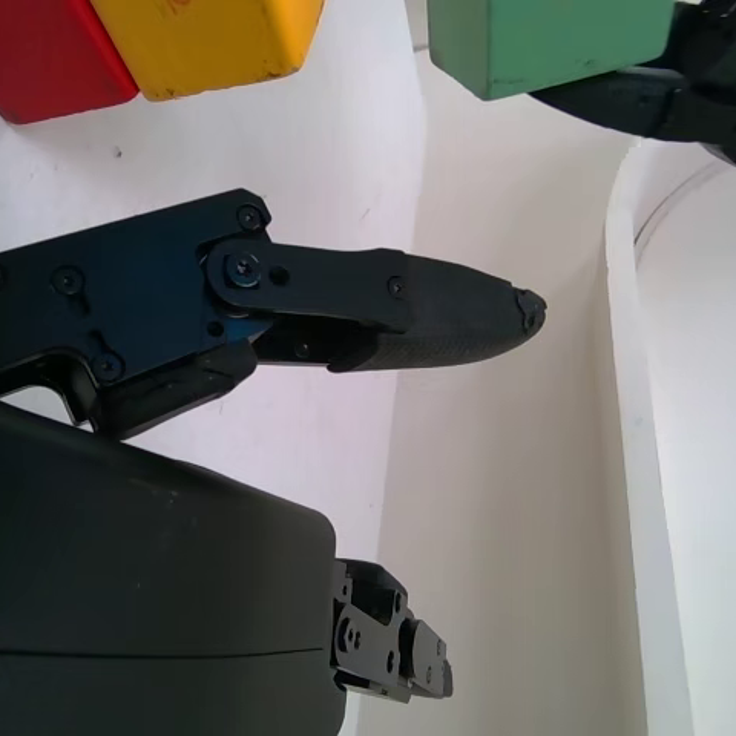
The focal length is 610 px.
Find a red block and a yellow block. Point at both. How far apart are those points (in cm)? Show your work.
Red block: pixel (43, 60), depth ≈ 15.8 cm
Yellow block: pixel (183, 46), depth ≈ 14.7 cm
Difference across the image ≈ 3.9 cm
Depth difference = 15.8 − 14.7 = 1.1 cm
Distance = √(difference across the image² + depth difference²) = √(3.9² + 1.1²) = 4.1 cm
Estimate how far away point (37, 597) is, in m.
0.06
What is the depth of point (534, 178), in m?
1.02
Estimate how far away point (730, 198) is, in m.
0.92
